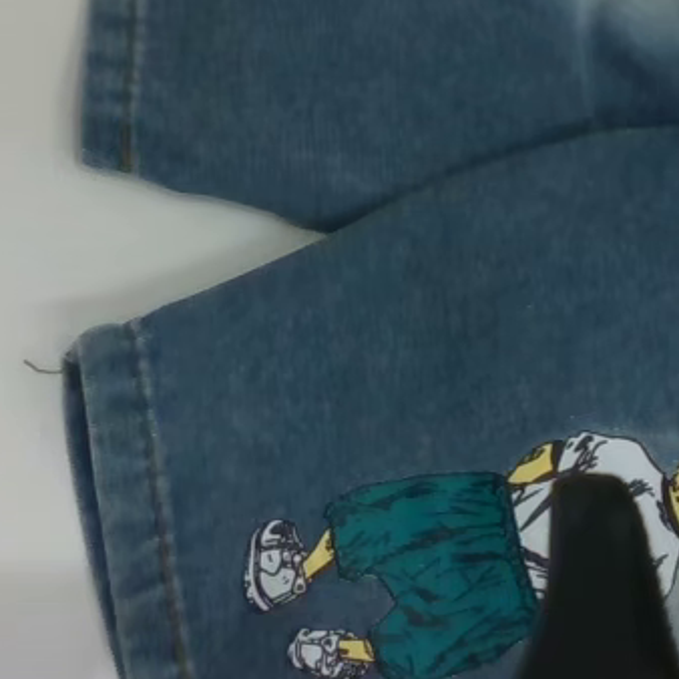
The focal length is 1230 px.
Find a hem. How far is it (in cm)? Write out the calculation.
Pixel: (115, 457)
Edge pixels: (88, 552), (172, 539)
Span in pixels = √((172 − 88)² + (552 − 539)²) = 85 px
True span ≈ 2.4 cm
Depth = focal length × true span ÷ span in pixels = 1230 × 2.4 ÷ 85 = 34.7 cm
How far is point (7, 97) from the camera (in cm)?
38.4
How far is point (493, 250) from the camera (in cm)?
40.5
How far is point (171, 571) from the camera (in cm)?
36.0
